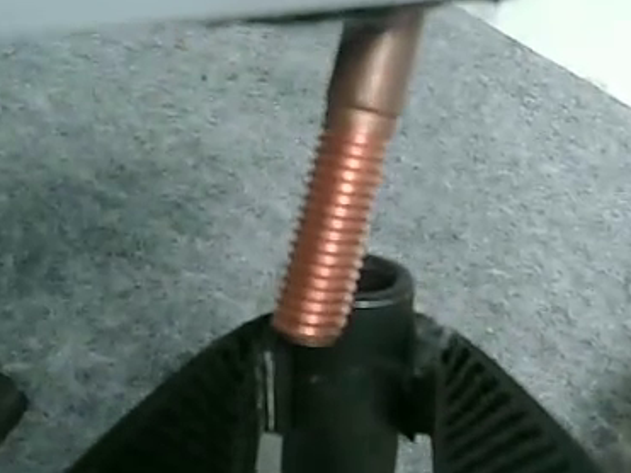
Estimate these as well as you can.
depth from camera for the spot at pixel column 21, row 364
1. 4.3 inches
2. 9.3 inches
2
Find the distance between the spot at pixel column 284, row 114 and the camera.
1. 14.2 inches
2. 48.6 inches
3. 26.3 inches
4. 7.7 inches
1
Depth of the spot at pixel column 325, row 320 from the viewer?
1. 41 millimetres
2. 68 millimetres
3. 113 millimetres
3
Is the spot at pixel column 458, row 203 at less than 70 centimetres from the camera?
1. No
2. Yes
2
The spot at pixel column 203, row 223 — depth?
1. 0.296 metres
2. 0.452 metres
1
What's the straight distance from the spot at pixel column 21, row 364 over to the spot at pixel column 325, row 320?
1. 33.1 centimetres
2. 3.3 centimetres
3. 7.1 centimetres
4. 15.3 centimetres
4
